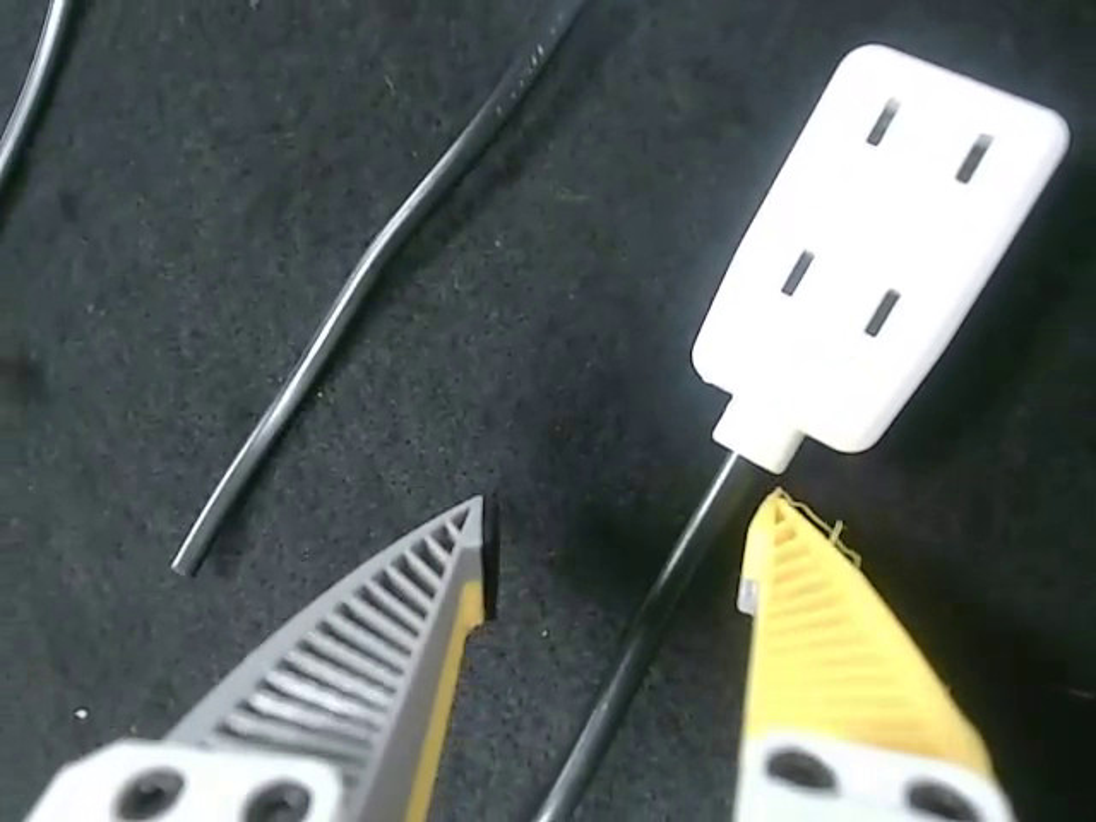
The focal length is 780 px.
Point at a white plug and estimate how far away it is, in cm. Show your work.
Pixel: (915, 172)
Opposite edges: (756, 463), (967, 79)
Size in the image = sqrt((967 - 756)^2 + (463 - 79)^2) = 438 px
True size ≈ 5.8 cm
Depth = focal length * true size / size in the image = 780 * 5.8 / 438 = 10.3 cm
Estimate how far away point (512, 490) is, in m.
0.14
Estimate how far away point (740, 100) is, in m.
0.13
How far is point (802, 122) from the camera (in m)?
0.12
